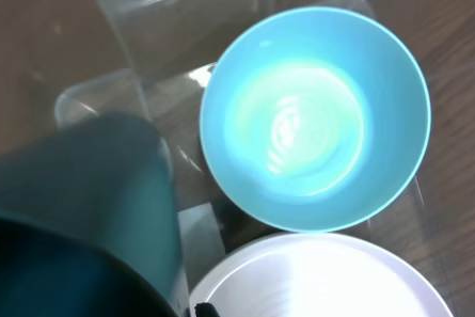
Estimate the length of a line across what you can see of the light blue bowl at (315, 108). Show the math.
Real span ≈ 12.2 cm
Opposite edges: (201, 119), (429, 119)
Span in the image = 429 - 201 = 228 px
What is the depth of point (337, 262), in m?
0.224
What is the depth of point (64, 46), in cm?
27.3
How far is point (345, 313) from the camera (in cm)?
23.5
